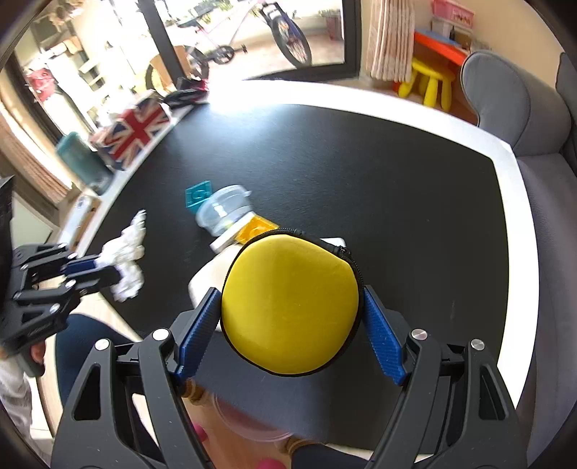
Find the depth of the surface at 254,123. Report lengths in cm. It's about 34.5 cm away.
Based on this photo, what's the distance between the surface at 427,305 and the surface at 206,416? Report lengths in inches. They're about 28.2 in apart.
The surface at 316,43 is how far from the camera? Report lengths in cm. Approximately 163.3 cm.
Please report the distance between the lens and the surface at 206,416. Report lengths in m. Estimated at 0.490 m.
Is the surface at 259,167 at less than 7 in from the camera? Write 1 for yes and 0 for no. 0
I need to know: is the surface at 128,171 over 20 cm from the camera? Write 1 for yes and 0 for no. 1
